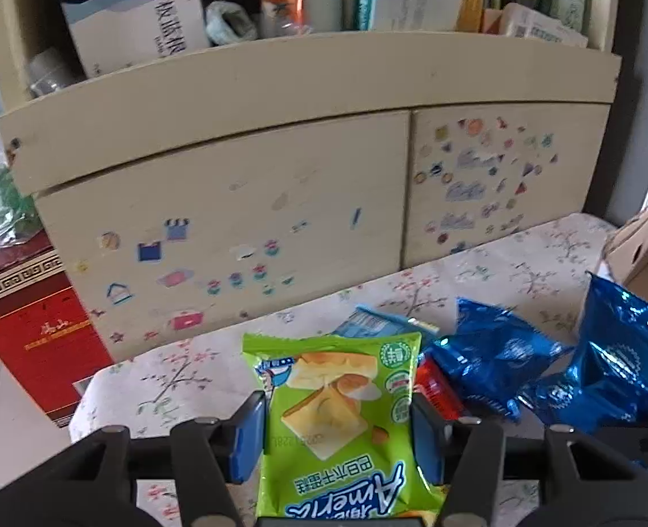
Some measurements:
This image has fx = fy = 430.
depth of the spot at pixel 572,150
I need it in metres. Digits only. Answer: 0.382
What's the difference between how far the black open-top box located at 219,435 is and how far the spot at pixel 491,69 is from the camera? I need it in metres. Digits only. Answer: No black open-top box in view.
